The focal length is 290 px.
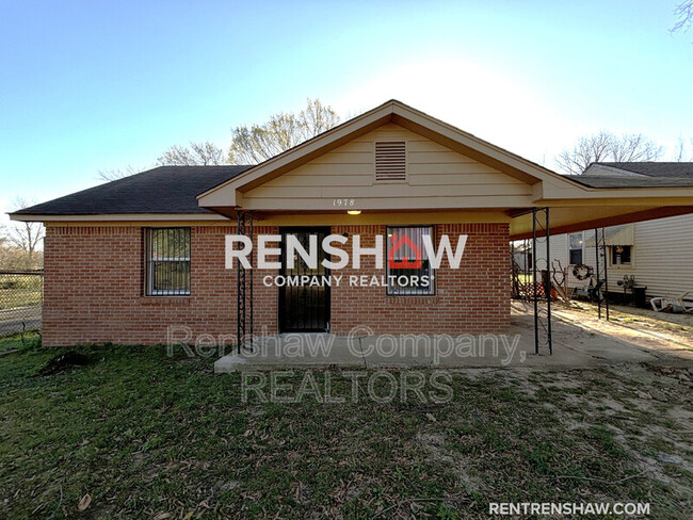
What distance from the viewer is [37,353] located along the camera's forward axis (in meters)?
5.97

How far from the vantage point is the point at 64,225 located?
20.5 feet

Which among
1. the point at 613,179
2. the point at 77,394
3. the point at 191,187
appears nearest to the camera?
the point at 77,394

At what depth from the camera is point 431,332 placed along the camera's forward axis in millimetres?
6355

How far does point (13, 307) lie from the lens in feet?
27.7

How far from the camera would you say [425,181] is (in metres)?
5.12

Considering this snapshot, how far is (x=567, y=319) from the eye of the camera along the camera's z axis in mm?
9062

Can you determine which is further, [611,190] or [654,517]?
[611,190]

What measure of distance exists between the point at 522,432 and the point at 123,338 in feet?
24.5

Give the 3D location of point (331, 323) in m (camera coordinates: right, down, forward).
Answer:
(-0.34, 1.38, 6.37)

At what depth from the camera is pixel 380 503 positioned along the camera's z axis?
2.27 metres

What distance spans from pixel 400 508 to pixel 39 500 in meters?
2.84

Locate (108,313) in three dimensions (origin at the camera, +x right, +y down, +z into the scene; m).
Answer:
(-5.15, 1.16, 6.33)

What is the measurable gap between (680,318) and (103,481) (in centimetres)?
1451

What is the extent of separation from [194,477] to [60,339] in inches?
242

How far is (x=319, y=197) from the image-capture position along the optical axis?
5121 mm

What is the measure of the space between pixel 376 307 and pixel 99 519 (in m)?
4.97

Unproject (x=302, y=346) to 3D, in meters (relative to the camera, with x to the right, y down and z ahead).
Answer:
(-0.86, 1.69, 5.71)

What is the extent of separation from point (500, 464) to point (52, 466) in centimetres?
415

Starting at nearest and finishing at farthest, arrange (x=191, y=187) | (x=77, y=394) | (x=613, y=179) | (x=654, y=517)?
(x=654, y=517)
(x=77, y=394)
(x=613, y=179)
(x=191, y=187)

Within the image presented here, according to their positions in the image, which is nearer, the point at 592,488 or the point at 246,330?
the point at 592,488

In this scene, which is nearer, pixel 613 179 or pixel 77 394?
pixel 77 394

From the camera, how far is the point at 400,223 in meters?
6.29
